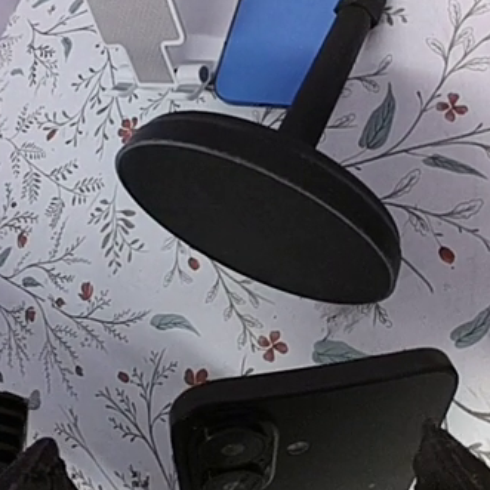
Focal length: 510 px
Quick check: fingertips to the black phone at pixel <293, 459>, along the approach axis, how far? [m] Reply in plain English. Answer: In the gripper's forward direction, the gap from the tips to the black phone at pixel <293, 459> measures 0.012m.
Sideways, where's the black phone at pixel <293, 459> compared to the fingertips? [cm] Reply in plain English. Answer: Measured left/right from the fingertips, the black phone at pixel <293, 459> sits 1.3cm to the right.
